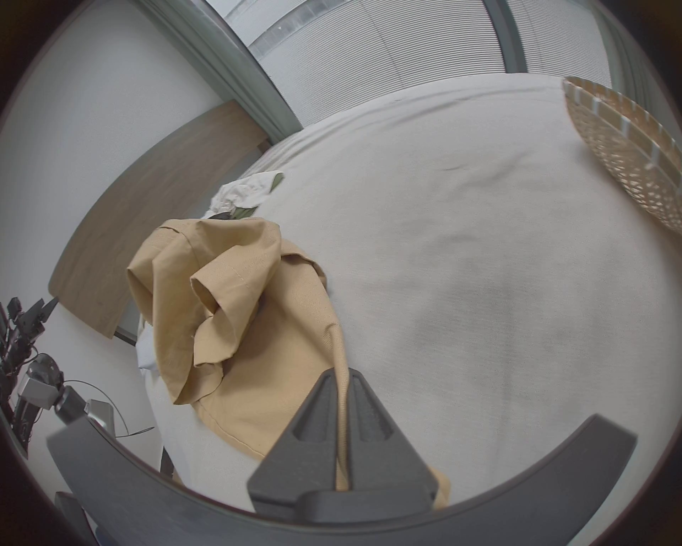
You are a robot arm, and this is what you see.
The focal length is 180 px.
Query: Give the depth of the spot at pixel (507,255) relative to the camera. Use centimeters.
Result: Around 9.7cm
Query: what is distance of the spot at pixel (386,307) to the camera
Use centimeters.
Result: Around 12.4cm
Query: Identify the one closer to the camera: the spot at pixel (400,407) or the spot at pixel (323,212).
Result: The spot at pixel (400,407)
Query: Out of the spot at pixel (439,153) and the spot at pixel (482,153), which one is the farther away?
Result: The spot at pixel (439,153)
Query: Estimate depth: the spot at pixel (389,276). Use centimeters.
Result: Around 13.7cm
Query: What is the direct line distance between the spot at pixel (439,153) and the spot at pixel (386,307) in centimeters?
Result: Around 20.8cm
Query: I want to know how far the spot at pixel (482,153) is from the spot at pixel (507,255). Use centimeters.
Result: Around 14.9cm
